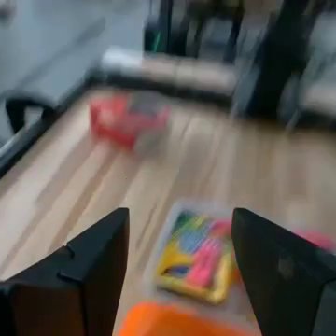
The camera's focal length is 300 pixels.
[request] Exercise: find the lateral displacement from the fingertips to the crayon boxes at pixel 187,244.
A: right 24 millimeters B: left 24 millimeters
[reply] A
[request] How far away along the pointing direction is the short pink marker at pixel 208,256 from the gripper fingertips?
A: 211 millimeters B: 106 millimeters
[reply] A
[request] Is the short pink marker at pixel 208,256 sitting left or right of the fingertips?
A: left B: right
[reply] B
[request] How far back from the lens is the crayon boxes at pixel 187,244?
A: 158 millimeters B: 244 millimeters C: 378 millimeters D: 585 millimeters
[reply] C
